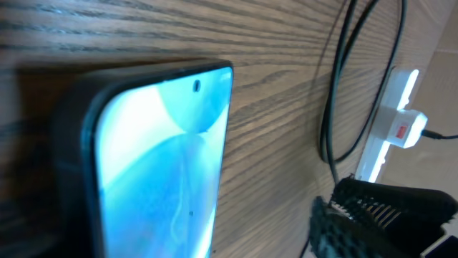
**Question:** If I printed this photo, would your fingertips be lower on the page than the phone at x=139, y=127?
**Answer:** Yes.

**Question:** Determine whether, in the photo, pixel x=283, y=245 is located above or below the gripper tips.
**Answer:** Below.

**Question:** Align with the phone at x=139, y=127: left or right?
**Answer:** Left.

